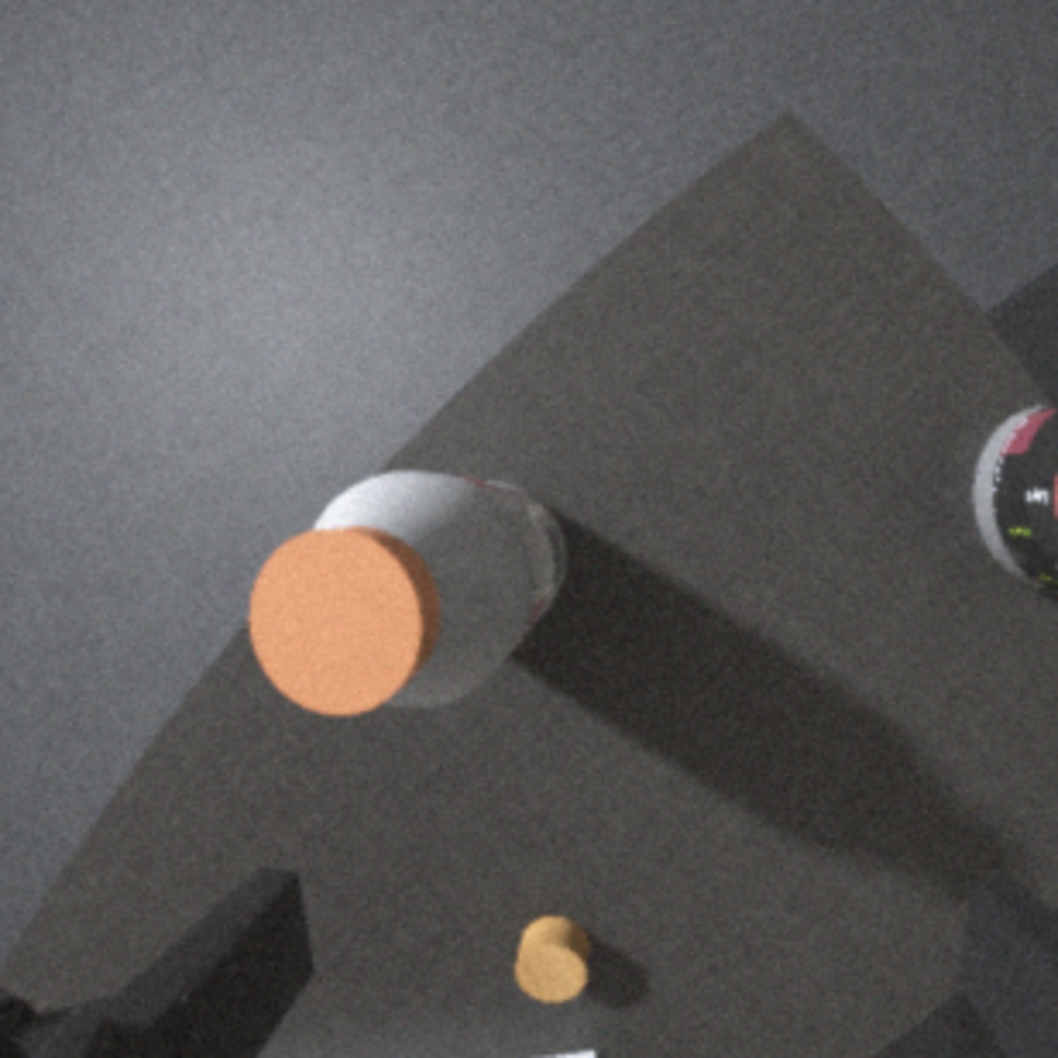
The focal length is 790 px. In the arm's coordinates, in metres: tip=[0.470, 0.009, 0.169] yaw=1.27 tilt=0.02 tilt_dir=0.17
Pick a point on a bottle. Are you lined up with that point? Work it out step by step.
Bottle: at (383, 599)
Spot straight below the gripper: (634, 700)
Error right in the image ~ -0.040 m
Error up in the image ~ 0.051 m
Image right, in the arm's axes = (cos(yaw), sin(yaw)) = (cos(1.27), sin(1.27)) = (0.296, 0.955)
Image up, in the arm's axes = (-sin(yaw), cos(yaw)) = (-0.955, 0.296)
Move = error right * image right + error up * image up = -0.040 * (0.296, 0.955) + 0.051 * (-0.955, 0.296) = (-0.061, -0.023) m
New position = tip + move = (0.470, 0.009) + (-0.061, -0.023) = (0.409, -0.014) m
Length of the move = sqrt((-0.061)**2 + (-0.023)**2) = 0.065 m
Lined up (within 0.02 m)? 0.065 >= 0.02, so no
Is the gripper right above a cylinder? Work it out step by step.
Cylinder: at (551, 960)
Spot straight below the gripper: (634, 700)
Error right in the image ~ -0.029 m
Error up in the image ~ -0.092 m
Image right, in the arm's axes = (cos(yaw), sin(yaw)) = (cos(1.27), sin(1.27)) = (0.296, 0.955)
Image up, in the arm's axes = (-sin(yaw), cos(yaw)) = (-0.955, 0.296)
Move = error right * image right + error up * image up = -0.029 * (0.296, 0.955) + (-0.092) * (-0.955, 0.296) = (0.079, -0.055) m
New position = tip + move = (0.470, 0.009) + (0.079, -0.055) = (0.549, -0.046) m
Length of the move = sqrt(0.079**2 + (-0.055)**2) = 0.096 m
Lined up (within 0.02 m)? 0.096 >= 0.02, so no
